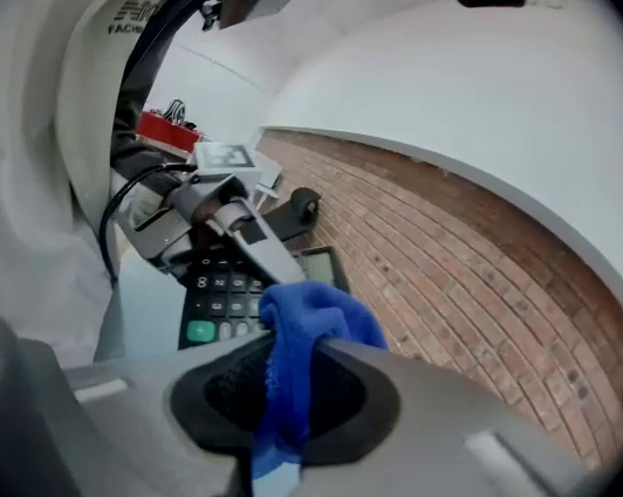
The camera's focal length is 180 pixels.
distance from the calculator at (225, 294) to point (369, 128) is roughly 1.04 meters
Measured from the camera, the calculator at (225, 294) is 0.13 meters away.
The estimated depth of point (315, 240) from the camera is 1.10 meters.
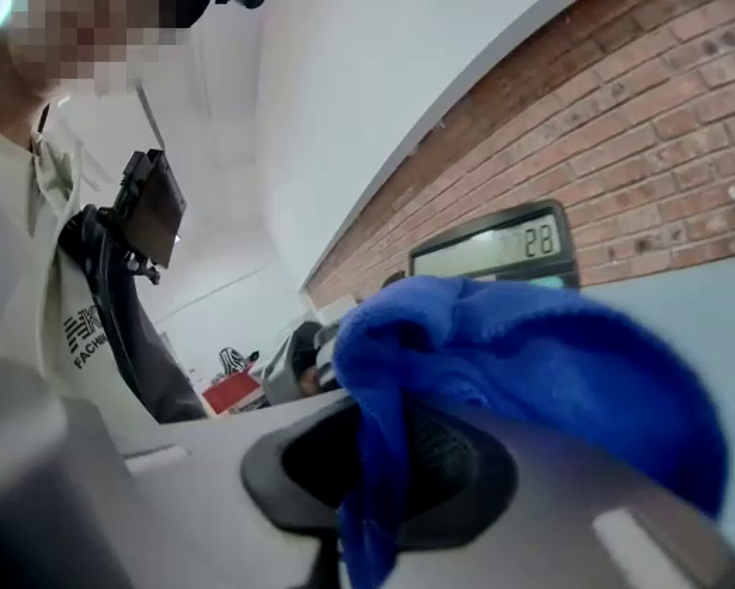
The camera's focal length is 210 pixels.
distance from point (211, 162) to point (375, 194) is roughly 2.46 meters
Measured from the camera, point (347, 186) is 1.01 meters away.
The estimated depth of point (211, 162) from the camera is 2.04 meters.
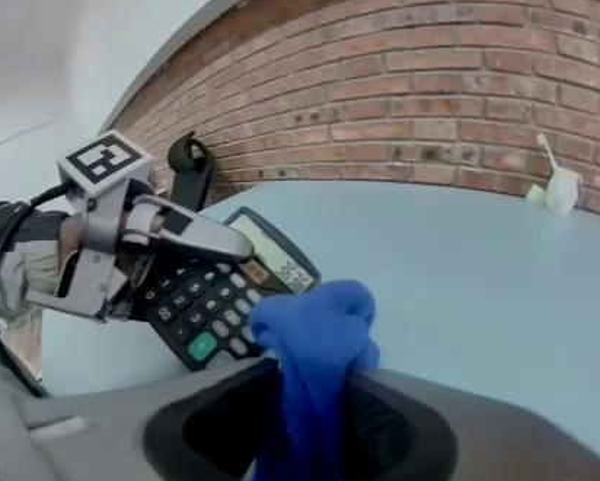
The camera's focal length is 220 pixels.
distance from point (443, 177) to point (239, 239) is roughly 0.58 meters
Measured from the camera, point (258, 155) is 0.85 meters away.
The estimated depth of point (427, 64) from the camera is 0.42 meters.
